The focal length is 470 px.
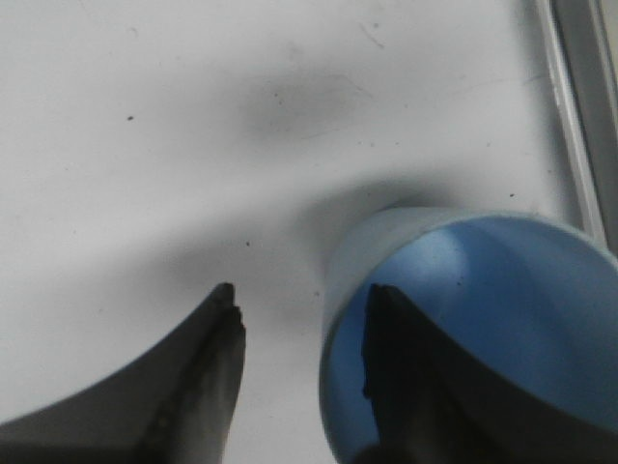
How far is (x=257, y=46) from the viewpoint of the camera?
0.173 m

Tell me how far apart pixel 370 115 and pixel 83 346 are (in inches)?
5.46

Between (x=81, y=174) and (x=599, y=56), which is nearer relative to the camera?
(x=599, y=56)

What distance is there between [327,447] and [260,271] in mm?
77

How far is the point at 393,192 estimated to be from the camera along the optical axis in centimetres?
18.3

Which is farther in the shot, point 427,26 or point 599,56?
point 427,26

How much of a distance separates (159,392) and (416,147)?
13.6 centimetres

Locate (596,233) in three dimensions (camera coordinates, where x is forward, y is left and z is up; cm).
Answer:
(16.9, -10.1, -0.8)

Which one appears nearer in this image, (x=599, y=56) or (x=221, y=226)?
(x=599, y=56)

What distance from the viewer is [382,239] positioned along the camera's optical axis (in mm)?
171

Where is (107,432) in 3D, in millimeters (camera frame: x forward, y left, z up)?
(61, 26, -28)

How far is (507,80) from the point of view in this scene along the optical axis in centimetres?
18.1

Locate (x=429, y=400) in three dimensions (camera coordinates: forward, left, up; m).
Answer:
(0.084, -0.021, -0.033)

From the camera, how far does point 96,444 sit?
0.058 m

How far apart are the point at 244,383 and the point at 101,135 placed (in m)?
0.108

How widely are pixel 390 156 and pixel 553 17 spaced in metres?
0.069

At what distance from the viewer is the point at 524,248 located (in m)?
0.156

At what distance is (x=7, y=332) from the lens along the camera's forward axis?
17.7cm

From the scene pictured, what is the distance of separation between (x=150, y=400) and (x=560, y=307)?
124 mm

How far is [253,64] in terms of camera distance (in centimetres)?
17.4

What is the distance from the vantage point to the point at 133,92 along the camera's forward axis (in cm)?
17.2
